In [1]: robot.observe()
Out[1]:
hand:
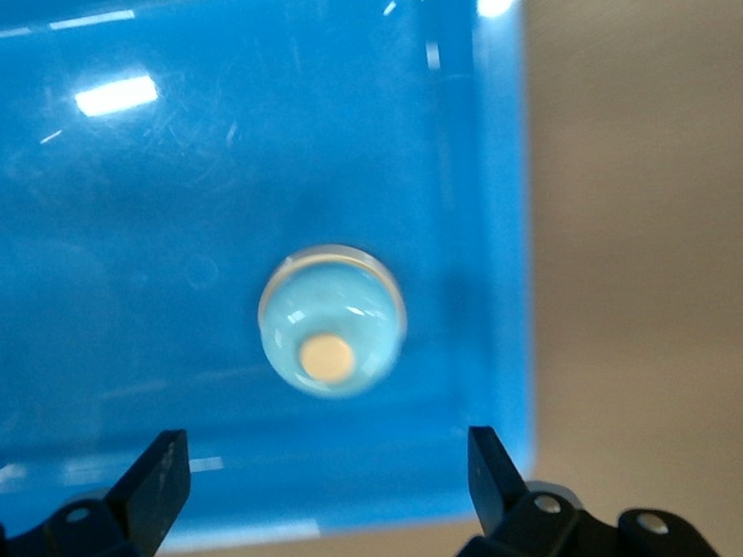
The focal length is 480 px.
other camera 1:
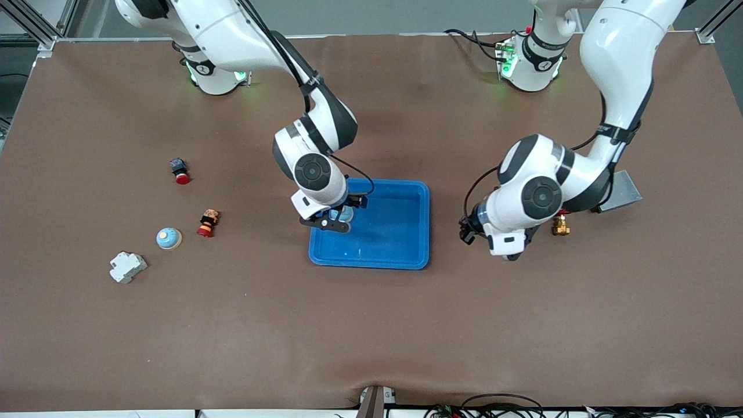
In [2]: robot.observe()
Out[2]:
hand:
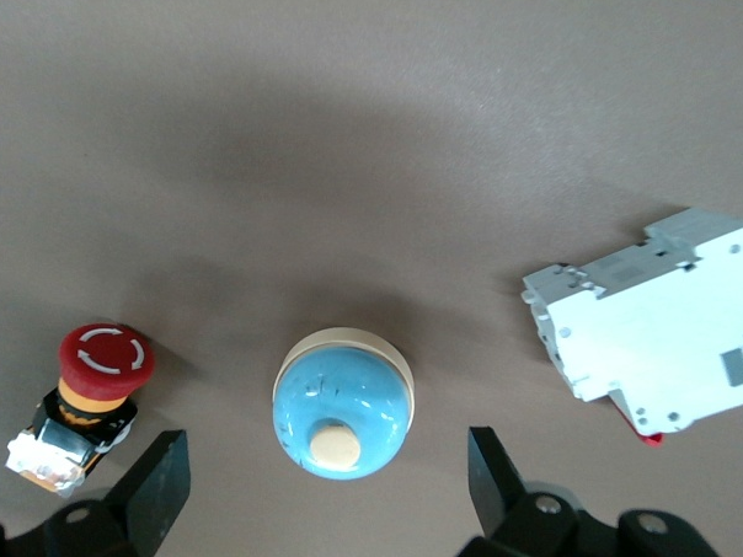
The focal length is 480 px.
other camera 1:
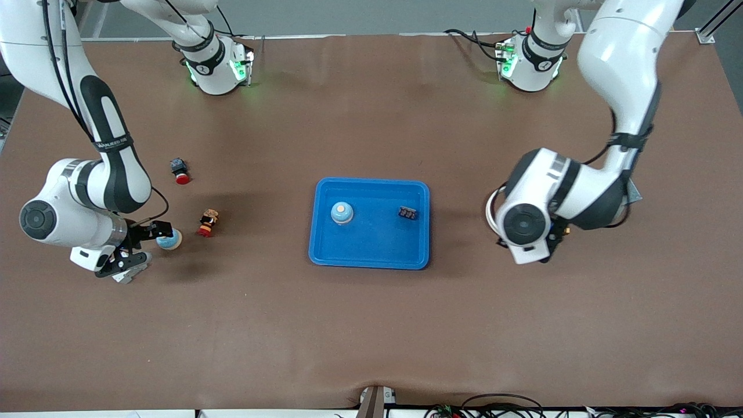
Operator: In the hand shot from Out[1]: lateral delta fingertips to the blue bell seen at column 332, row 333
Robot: The side offset from the fingertips to the blue bell seen at column 332, row 333 works out to 0.1 cm right.
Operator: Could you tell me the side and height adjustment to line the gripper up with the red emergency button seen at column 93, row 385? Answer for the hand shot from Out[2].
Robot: Aligning the claw with the red emergency button seen at column 93, row 385 in the gripper's frame takes 9.7 cm left and 0.7 cm up.
